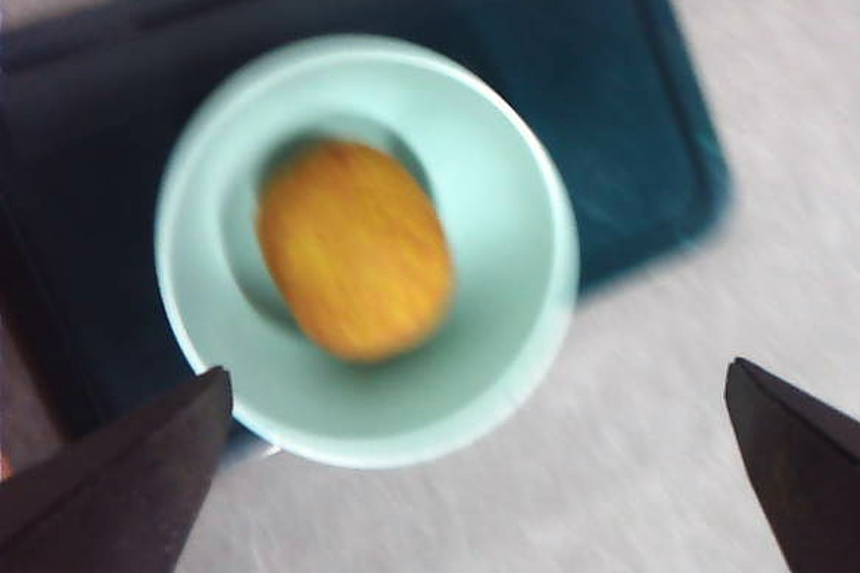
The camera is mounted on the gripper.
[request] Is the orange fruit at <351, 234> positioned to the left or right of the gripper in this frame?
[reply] Left, as far as I can tell.
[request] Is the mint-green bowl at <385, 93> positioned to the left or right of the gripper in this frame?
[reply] Left, as far as I can tell.
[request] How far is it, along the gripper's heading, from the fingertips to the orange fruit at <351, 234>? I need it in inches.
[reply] Still 3.6 in.
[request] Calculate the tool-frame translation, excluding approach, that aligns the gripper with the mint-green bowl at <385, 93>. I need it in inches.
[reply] It's 1.3 in left and 1.3 in up.
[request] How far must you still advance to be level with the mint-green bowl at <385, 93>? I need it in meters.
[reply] Around 0.120 m to go.
